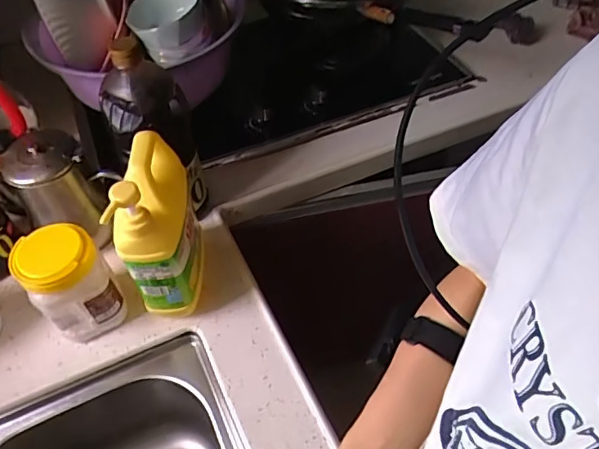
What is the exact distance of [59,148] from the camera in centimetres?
69.1

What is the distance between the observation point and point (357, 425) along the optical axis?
428 millimetres

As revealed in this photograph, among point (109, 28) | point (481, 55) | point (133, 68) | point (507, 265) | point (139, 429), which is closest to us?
point (507, 265)

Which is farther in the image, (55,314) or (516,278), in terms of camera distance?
(55,314)

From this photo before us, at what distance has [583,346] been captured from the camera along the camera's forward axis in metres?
0.258

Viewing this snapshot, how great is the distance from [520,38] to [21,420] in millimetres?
1085

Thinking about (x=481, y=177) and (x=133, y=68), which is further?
(x=133, y=68)

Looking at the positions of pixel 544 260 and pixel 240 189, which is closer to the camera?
pixel 544 260

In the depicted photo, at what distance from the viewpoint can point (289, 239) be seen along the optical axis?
2.856 feet

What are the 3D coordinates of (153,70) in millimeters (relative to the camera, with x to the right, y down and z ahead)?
(-186, -196, 654)

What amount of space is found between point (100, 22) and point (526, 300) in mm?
809

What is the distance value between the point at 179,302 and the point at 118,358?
0.119 metres

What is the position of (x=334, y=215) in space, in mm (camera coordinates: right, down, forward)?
(62, -16, 901)

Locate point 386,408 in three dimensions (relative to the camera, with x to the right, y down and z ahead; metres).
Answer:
(0.072, 0.153, 0.428)

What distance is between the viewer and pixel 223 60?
0.785 meters

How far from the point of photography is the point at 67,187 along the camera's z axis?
2.206 ft

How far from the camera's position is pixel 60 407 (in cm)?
65.2

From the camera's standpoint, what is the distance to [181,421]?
0.750 meters

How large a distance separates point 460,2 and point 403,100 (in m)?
0.475

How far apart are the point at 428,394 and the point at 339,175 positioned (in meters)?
0.492

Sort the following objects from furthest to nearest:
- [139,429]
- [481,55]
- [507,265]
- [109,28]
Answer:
1. [481,55]
2. [109,28]
3. [139,429]
4. [507,265]

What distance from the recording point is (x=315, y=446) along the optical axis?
0.585m

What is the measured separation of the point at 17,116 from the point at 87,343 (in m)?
0.319
